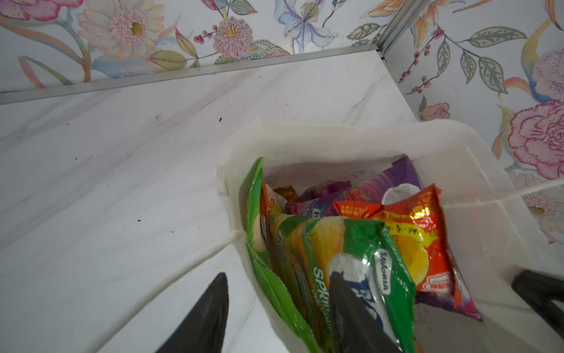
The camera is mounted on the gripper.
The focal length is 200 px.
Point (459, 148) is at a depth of 13.4 cm.
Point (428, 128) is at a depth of 13.5 cm.
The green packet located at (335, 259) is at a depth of 12.3 cm.
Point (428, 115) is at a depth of 56.8 cm.
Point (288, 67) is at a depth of 47.9 cm.
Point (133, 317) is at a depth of 27.6 cm.
